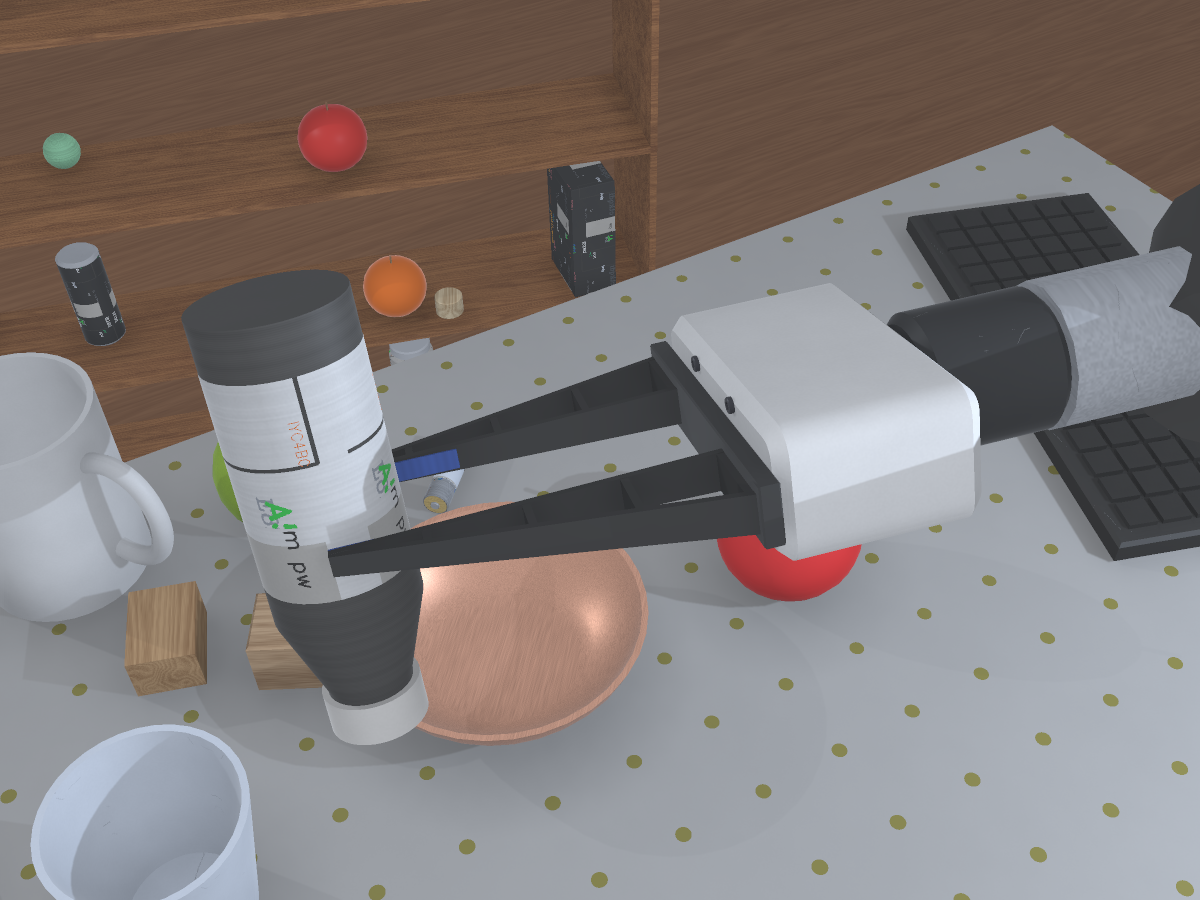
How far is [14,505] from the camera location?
0.604 meters

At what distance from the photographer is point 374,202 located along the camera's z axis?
2.373m

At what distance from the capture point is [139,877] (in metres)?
0.554

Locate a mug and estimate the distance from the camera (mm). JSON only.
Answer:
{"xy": [67, 496], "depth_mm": 616}

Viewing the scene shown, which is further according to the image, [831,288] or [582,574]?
[582,574]

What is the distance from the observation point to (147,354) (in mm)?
1707

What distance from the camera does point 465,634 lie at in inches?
25.46

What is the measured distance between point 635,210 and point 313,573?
145.7cm

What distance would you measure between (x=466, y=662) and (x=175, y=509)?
19.9 cm

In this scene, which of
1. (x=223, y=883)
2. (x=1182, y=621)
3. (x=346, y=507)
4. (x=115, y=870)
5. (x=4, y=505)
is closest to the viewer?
(x=346, y=507)

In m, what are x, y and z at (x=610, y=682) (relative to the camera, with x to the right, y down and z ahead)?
(0.005, 0.107, 0.600)

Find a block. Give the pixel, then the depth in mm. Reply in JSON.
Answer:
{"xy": [166, 638], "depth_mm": 623}

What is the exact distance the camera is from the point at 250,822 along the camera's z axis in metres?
0.505

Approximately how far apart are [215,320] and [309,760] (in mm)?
324

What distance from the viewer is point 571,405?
422 millimetres

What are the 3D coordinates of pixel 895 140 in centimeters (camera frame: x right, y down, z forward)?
(56.3, -58.9, 249.0)

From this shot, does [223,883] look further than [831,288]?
Yes

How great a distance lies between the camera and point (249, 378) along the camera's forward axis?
12.95 inches

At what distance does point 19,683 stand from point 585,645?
276 millimetres
